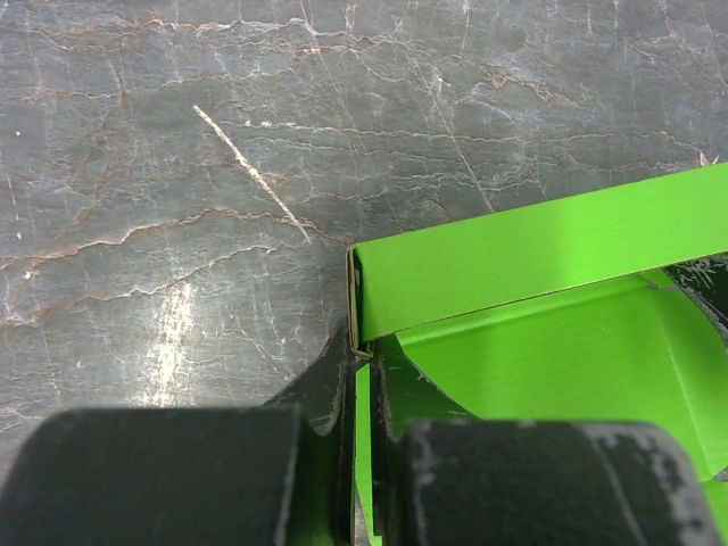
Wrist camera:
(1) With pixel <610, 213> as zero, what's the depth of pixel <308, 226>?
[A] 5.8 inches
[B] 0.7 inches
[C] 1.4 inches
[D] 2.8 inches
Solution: [D]
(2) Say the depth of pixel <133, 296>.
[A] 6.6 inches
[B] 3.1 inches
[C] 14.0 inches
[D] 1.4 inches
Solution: [A]
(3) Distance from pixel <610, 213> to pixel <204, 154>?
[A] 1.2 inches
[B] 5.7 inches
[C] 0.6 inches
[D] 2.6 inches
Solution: [B]
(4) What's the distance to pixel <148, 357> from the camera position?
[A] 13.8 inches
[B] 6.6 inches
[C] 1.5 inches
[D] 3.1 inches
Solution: [B]
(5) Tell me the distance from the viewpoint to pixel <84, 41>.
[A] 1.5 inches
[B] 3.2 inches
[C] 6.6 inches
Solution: [C]
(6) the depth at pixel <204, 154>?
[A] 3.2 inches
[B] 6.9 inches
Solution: [B]
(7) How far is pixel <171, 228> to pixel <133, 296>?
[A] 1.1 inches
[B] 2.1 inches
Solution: [A]
